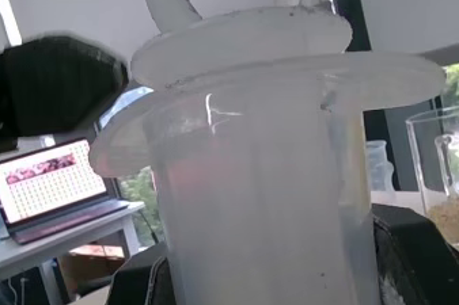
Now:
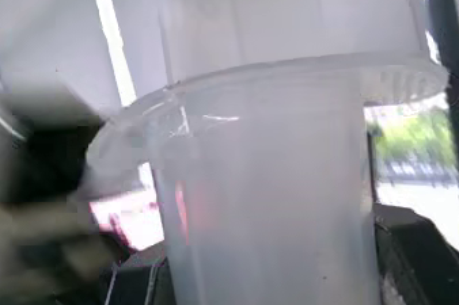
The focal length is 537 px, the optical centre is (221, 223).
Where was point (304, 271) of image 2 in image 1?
moved
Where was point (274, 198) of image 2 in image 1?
moved
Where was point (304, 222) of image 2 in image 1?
moved
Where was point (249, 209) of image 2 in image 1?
moved
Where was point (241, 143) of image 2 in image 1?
moved
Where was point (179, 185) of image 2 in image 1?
moved
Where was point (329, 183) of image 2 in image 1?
moved
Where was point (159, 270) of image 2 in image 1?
on the gripper
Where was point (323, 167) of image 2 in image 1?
moved
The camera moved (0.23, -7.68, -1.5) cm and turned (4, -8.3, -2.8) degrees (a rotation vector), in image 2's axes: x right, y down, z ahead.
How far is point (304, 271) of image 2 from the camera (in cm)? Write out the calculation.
In image 1: it moved, so can't triangulate
Depth by eye ≈ 7.8 cm
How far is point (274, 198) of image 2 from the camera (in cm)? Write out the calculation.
In image 1: it moved, so can't triangulate
Depth by eye ≈ 7.6 cm
